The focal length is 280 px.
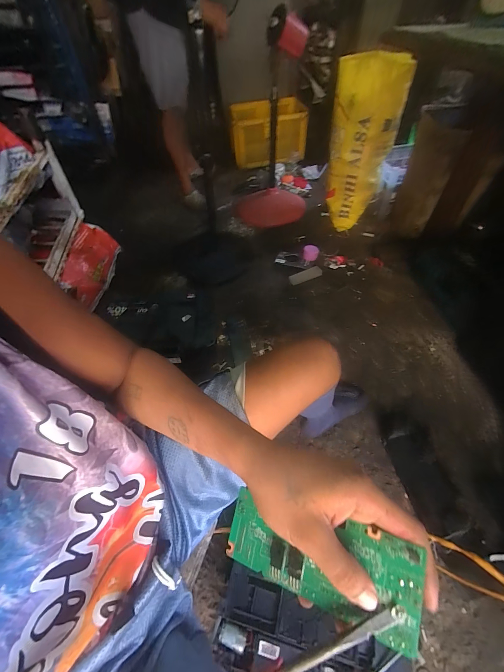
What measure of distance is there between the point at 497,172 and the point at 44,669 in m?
1.788

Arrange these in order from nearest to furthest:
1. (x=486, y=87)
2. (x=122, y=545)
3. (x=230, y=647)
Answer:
(x=122, y=545)
(x=230, y=647)
(x=486, y=87)

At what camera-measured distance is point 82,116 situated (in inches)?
73.79

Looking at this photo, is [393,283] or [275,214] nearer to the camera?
[393,283]

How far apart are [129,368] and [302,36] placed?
1.526 meters

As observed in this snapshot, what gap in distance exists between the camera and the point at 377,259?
4.286ft

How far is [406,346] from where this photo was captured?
103.7 cm

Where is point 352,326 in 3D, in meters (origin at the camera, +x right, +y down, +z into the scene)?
(0.403, -0.038, 1.109)

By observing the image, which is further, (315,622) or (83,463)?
(315,622)

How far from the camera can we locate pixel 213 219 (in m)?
1.503

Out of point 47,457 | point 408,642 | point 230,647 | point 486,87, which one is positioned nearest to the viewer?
point 408,642

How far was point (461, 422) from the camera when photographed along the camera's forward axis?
2.839ft

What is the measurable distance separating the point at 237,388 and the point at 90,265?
3.037 ft

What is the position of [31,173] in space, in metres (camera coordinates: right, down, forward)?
(-0.681, -0.503, 0.855)

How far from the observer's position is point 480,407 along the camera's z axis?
88.2 centimetres

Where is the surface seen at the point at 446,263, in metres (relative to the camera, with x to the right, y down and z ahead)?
(0.819, -0.306, 1.163)

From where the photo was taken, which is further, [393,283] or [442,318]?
[393,283]

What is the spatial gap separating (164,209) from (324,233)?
1.012 m

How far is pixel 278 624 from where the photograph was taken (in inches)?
19.94

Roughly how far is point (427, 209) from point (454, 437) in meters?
0.960

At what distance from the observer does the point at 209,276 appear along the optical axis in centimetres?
140.1

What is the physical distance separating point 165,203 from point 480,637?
2.198 meters

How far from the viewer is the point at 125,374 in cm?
31.7
